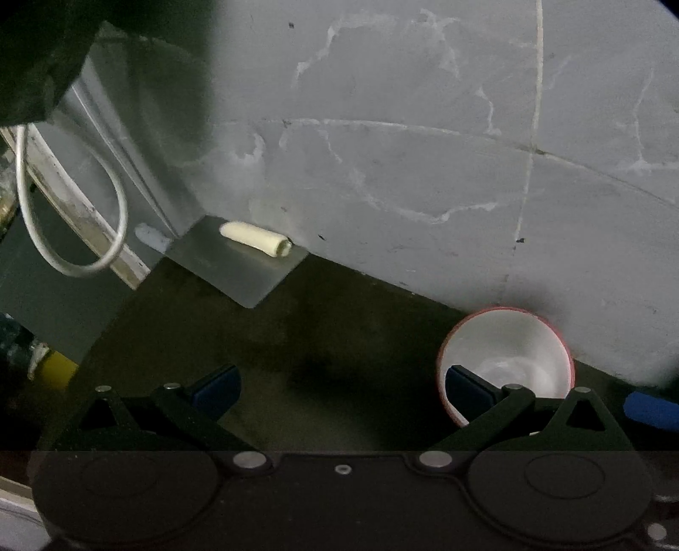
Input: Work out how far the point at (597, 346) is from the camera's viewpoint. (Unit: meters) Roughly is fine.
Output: 0.17m
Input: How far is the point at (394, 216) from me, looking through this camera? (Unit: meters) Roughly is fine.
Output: 0.20m
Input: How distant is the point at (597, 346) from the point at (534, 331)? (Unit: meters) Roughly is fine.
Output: 0.06m
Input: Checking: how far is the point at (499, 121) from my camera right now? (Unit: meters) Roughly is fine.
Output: 0.11m
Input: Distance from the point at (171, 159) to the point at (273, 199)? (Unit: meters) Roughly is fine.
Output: 0.17m
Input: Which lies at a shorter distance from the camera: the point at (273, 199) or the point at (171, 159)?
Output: The point at (273, 199)
